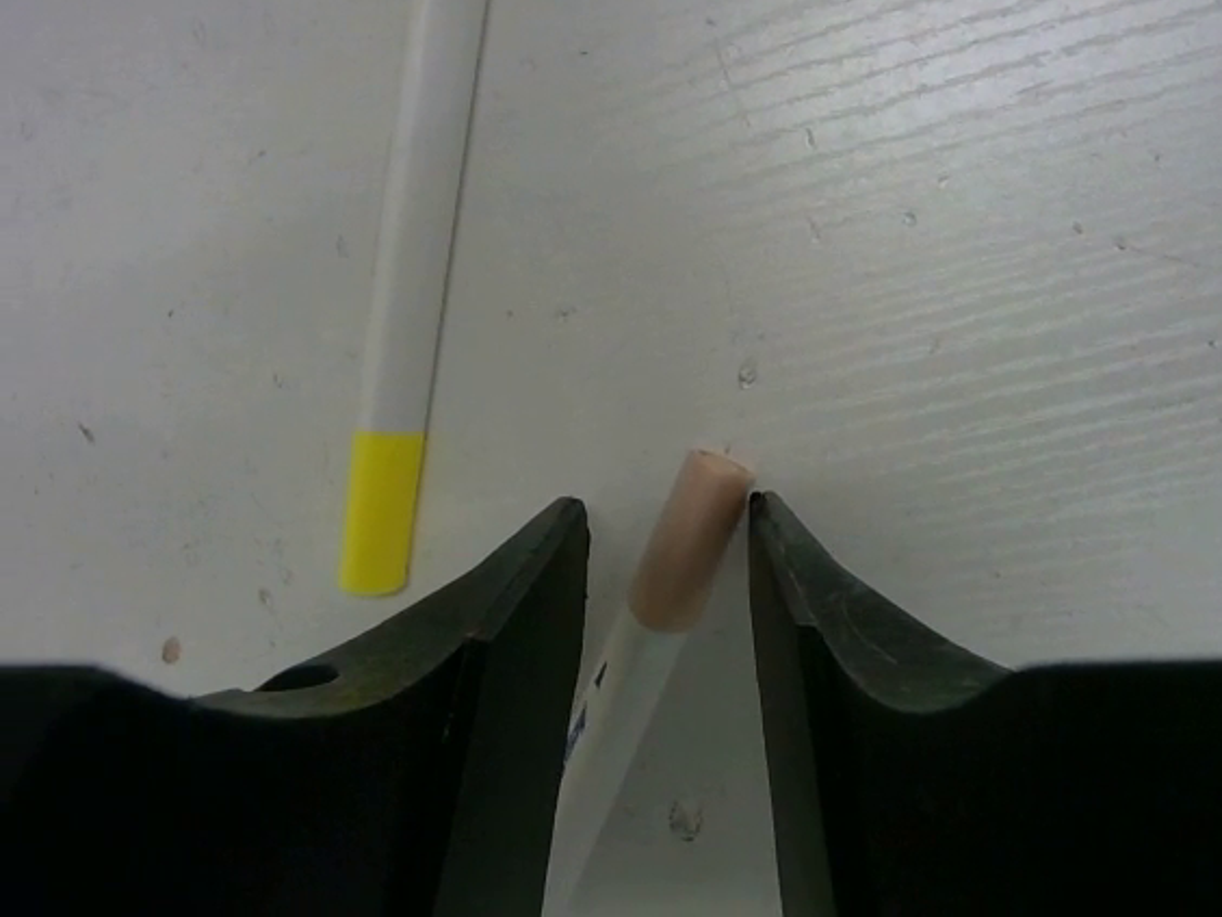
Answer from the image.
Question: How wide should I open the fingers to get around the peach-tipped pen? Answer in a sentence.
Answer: The true width of the peach-tipped pen is 13 millimetres.

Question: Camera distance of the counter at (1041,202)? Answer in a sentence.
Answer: Measured from the camera, the counter is 140 millimetres away.

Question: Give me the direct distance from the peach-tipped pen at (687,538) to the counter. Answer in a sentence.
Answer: The estimated distance from the counter to the peach-tipped pen is 82 millimetres.

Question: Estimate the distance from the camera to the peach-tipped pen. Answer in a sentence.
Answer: From the lens, the peach-tipped pen is about 151 millimetres away.

